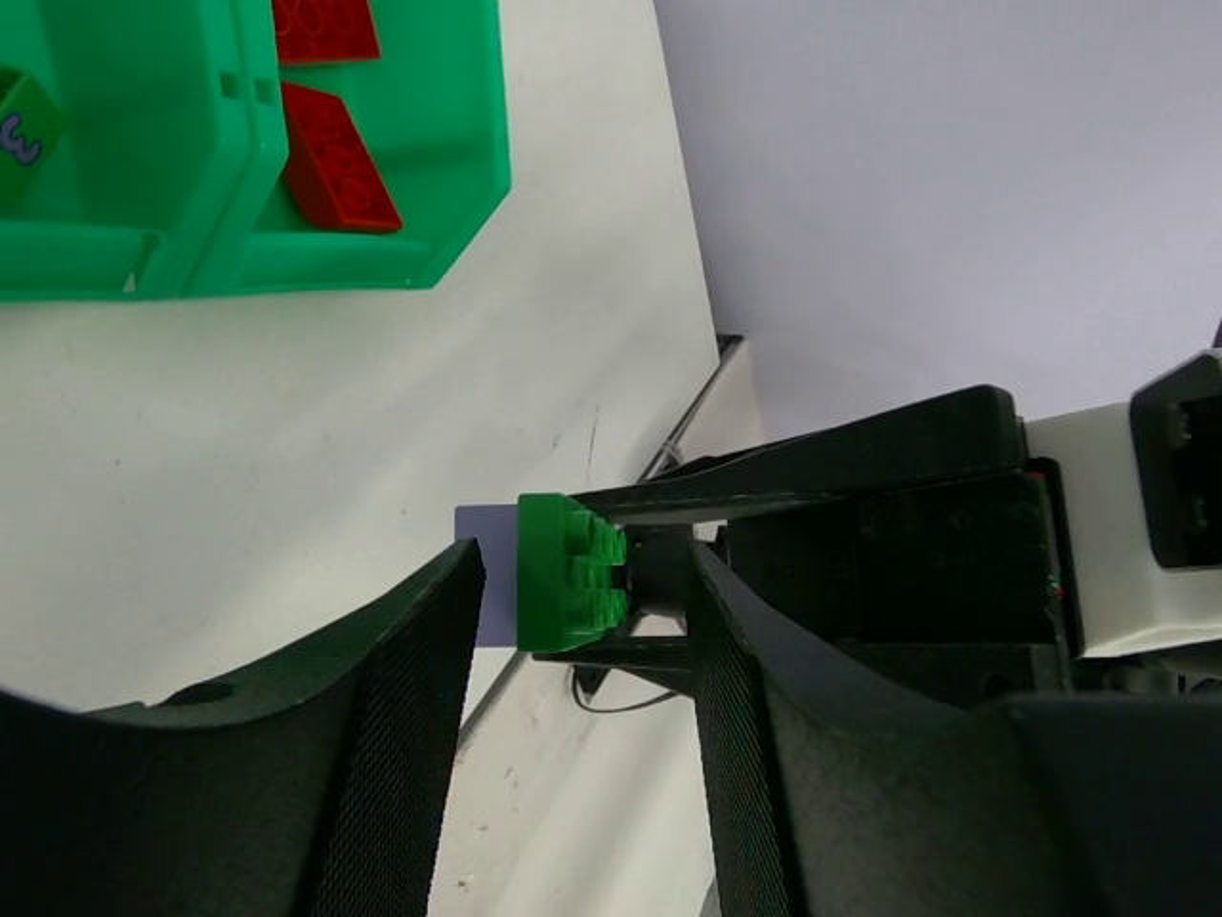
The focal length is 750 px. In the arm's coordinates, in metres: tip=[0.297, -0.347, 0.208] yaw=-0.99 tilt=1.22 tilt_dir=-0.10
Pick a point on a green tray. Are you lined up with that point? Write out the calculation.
Green tray: at (191, 249)
Going straight down, the gripper lands at: (509, 543)
Error right in the image ≈ 0.009 m (measured parallel to the ground, though from here the point appears left of the landing spot)
Error up in the image ≈ 0.076 m
Image right, in the arm's axes = (cos(yaw), sin(yaw)) = (cos(-0.99), sin(-0.99)) = (0.549, -0.836)
Image up, in the arm's axes = (-sin(yaw), cos(yaw)) = (0.836, 0.549)
Move = error right × image right + error up × image up = 0.009 × (0.549, -0.836) + 0.076 × (0.836, 0.549) = (0.068, 0.034) m
New position = tip + move = (0.297, -0.347) + (0.068, 0.034) = (0.365, -0.313) m
Distance to move = √(0.068² + 0.034²) = 0.076 m
Lined up (within 0.02 m)? 0.076 ≥ 0.02, so no
